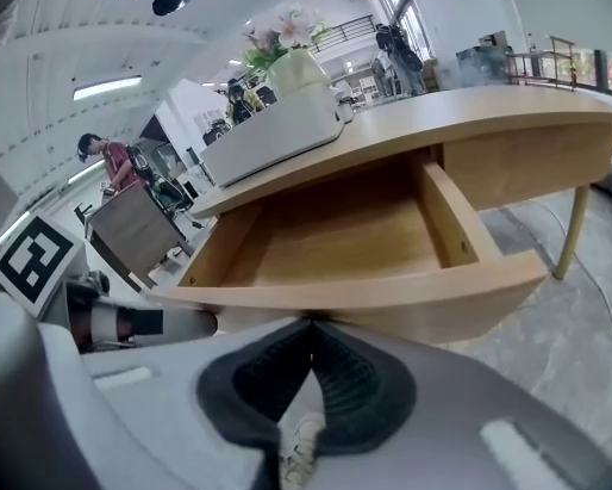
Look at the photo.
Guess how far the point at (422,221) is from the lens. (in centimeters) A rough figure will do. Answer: 19
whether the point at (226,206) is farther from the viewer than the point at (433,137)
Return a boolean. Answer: True
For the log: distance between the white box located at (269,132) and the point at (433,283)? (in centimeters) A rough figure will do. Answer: 27
